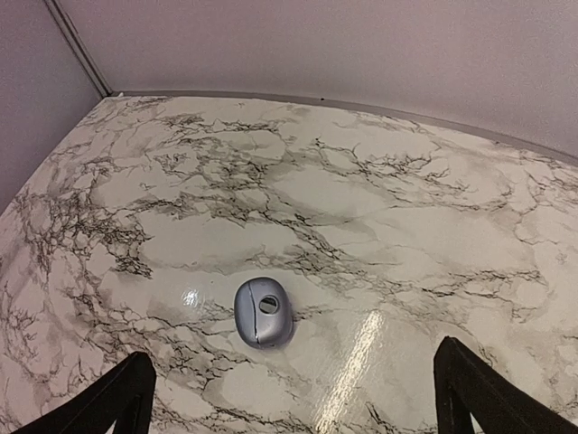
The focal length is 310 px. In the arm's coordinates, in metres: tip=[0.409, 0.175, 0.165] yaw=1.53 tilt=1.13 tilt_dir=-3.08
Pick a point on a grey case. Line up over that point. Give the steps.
Grey case: at (264, 316)
Spot straight below the gripper: (325, 400)
Offset right in the image ≈ -0.044 m
Offset up in the image ≈ 0.067 m
Image right, in the arm's axes = (cos(yaw), sin(yaw)) = (cos(1.53), sin(1.53)) = (0.041, 0.999)
Image up, in the arm's axes = (-sin(yaw), cos(yaw)) = (-0.999, 0.041)
Move = offset right · image right + offset up · image up = -0.044 · (0.041, 0.999) + 0.067 · (-0.999, 0.041) = (-0.069, -0.041) m
New position = tip + move = (0.409, 0.175) + (-0.069, -0.041) = (0.340, 0.134) m
Length of the move = √((-0.069)² + (-0.041)²) = 0.080 m
Lined up already (within 0.02 m)? 0.080 ≥ 0.02, so no
